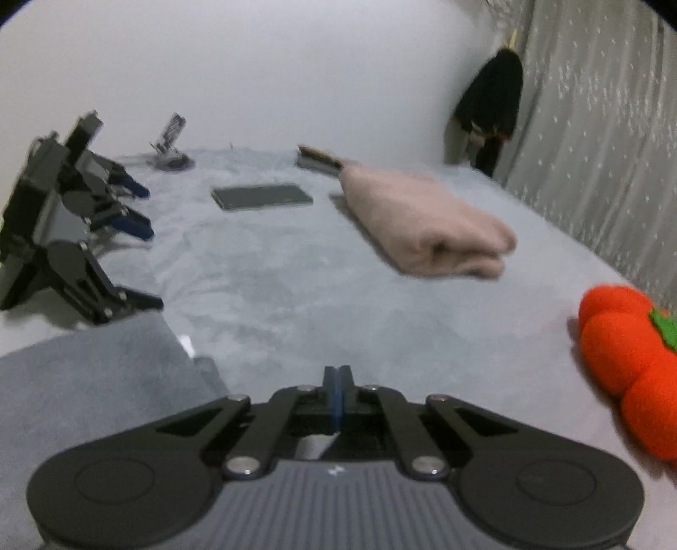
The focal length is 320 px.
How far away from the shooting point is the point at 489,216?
1.461 feet

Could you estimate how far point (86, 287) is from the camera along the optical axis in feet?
0.668

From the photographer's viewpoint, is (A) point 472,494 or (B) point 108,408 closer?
(A) point 472,494

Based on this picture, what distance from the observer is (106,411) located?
13.0cm

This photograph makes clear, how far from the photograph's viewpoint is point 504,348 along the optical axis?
0.328m

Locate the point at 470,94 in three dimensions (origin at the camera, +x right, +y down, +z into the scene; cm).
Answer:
(95.1, -144.1, 175.5)

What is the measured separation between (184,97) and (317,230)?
113.5 cm

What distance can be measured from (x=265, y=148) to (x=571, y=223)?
205.3cm

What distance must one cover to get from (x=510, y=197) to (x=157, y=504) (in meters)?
1.491

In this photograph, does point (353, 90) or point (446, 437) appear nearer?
point (446, 437)

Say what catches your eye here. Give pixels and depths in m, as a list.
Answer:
- folded pink cloth (427, 229): 0.390 m
- phone (262, 197): 0.511 m

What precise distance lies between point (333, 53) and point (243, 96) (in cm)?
51.0

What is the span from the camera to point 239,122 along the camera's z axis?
49.44 inches

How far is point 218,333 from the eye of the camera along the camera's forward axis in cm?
25.6

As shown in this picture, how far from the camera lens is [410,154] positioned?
6.580 ft

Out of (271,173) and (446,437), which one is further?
(271,173)

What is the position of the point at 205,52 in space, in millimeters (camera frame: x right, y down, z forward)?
(-547, -1033, 942)

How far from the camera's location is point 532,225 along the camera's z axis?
902 mm
